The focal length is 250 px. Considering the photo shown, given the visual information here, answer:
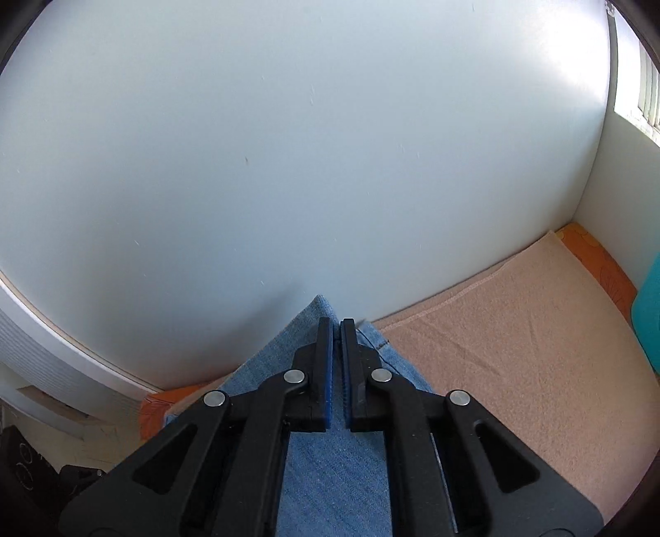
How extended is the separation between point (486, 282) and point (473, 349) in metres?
0.075

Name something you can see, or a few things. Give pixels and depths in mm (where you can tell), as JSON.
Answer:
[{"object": "beige towel", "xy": [516, 351], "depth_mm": 171}, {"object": "pants", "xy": [334, 467]}, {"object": "white wall", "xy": [289, 165], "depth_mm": 110}]

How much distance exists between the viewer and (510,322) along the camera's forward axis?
0.191 metres

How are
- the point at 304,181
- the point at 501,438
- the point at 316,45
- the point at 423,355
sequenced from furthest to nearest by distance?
the point at 423,355, the point at 304,181, the point at 316,45, the point at 501,438

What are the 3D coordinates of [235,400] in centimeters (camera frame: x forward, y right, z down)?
(7.0, -3.1, 4.6)

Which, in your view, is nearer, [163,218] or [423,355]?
[163,218]

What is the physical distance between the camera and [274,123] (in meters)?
0.093

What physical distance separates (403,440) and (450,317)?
18.5 centimetres

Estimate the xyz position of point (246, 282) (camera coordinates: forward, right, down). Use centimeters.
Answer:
(15.8, -5.5, 1.4)

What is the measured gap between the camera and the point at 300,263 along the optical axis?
15.9cm

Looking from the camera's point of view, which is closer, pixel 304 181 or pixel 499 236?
pixel 304 181

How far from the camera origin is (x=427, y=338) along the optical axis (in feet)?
0.663

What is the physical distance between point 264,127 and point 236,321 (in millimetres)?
145

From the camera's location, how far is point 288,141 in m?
0.100

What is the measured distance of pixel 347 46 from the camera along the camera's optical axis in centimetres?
7.5

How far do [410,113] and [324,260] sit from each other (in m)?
0.102

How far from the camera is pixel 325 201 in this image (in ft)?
0.429

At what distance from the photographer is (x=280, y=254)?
0.489 ft
